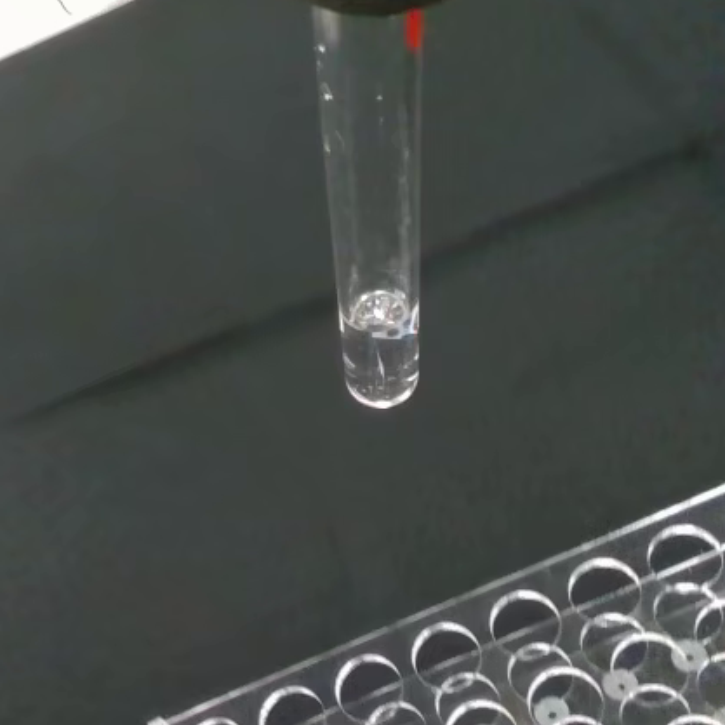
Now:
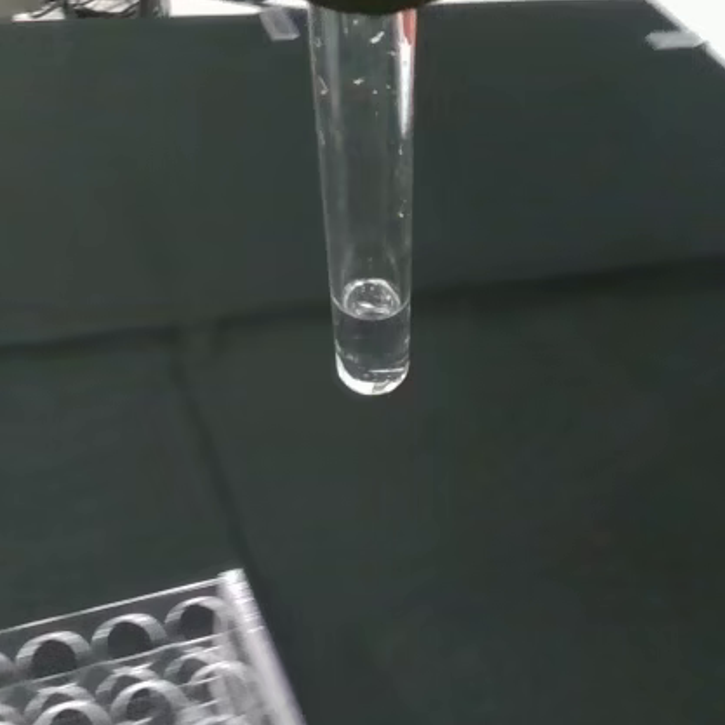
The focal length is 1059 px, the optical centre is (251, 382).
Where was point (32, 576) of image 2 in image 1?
[642, 442]
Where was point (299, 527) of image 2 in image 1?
out of view
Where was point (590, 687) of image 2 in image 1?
out of view
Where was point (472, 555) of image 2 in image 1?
out of view
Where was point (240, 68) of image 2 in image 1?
out of view
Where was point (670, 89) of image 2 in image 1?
out of view
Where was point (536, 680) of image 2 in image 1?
out of view
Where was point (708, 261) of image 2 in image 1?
out of view
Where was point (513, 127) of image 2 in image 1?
out of view
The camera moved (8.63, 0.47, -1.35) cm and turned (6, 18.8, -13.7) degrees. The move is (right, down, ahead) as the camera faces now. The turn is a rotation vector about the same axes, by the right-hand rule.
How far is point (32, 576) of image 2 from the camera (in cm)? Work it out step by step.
In image 1: (642, 442)
Lens distortion: small
With the camera's turn undone = (642, 442) rotated by (-6, -18.8, 13.7) degrees = (247, 594)
Parallax in x = 247 - 32 = 215 px
Pixels from centre = 247 - 251 = -4 px
Depth = (focal length * move right - pixels from centre * move ahead) / parallax = (1059 * 8.63 - (-4) * (-1.35)) / 215 = (9139.17 - 5.4) / 215 = 9133.77 / 215 = 42.5 cm
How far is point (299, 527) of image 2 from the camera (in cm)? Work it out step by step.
In image 1: out of view, so can't triangulate
Estimated depth ≈ 46.0 cm
